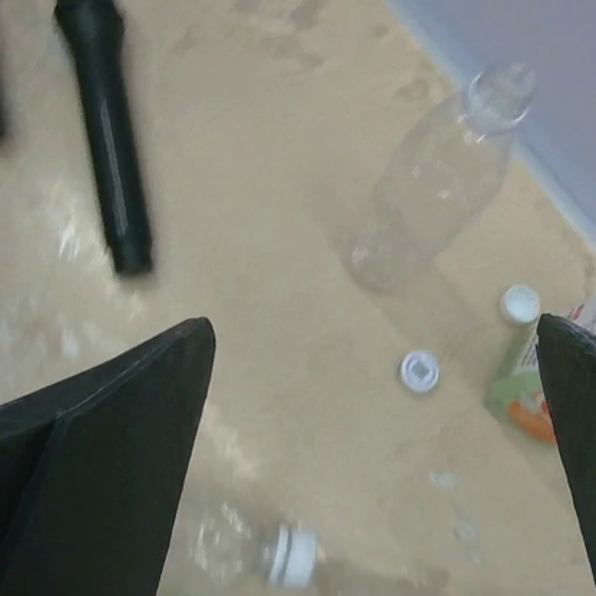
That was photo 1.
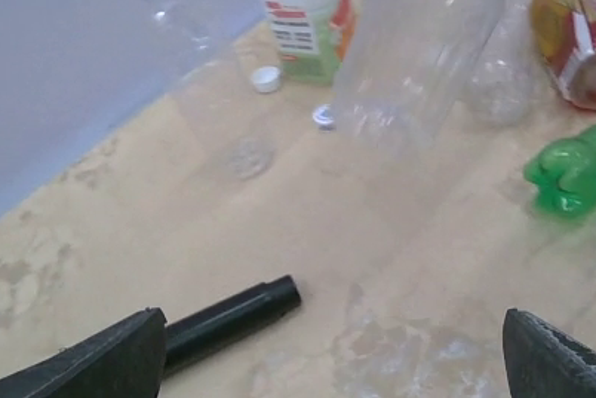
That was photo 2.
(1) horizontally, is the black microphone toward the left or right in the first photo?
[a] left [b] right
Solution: [a] left
